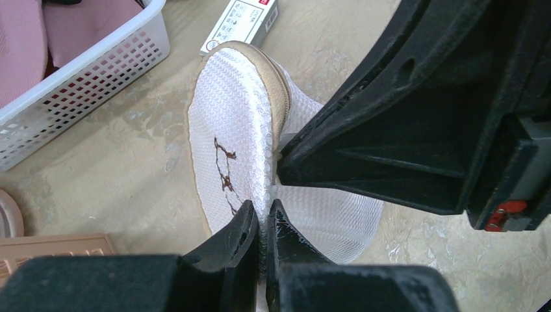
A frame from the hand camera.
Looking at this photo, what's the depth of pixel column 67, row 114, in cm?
I'd say 34.2 cm.
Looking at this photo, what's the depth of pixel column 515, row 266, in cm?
I'd say 29.5 cm.
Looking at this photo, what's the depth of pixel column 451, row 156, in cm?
I'd say 10.2 cm.
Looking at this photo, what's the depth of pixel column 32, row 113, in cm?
I'd say 29.8 cm.
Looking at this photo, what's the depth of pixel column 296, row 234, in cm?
I'd say 9.5 cm.
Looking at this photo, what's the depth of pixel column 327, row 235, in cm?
I'd say 18.6 cm.
